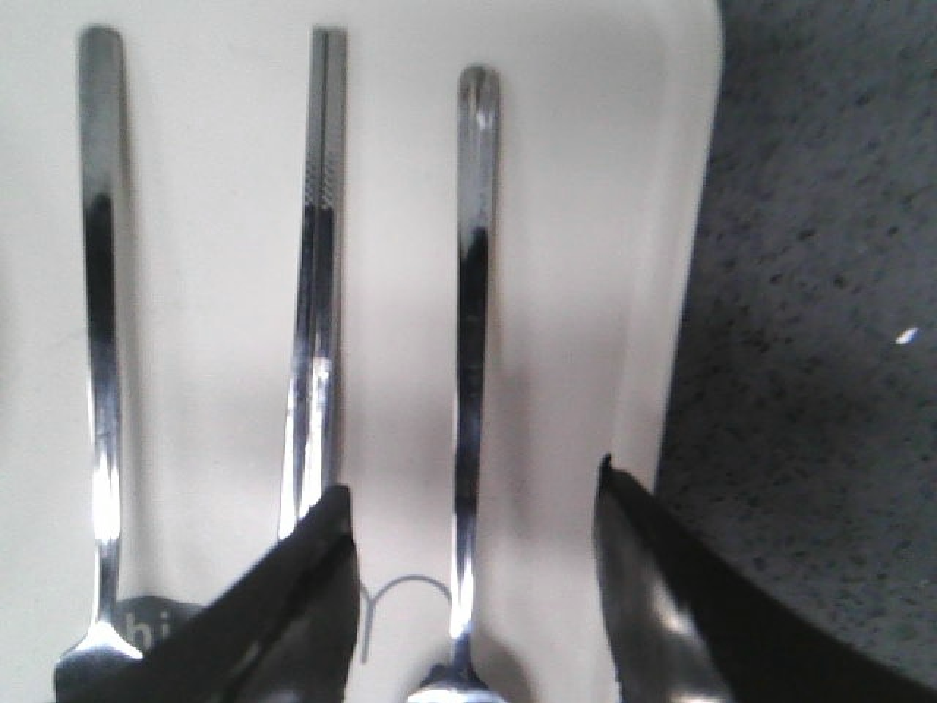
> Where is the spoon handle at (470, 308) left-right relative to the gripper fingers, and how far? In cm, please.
0.2 left
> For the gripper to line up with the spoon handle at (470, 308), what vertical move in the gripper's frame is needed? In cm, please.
1.6 up
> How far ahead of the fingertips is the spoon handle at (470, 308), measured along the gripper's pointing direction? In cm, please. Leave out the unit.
6.7
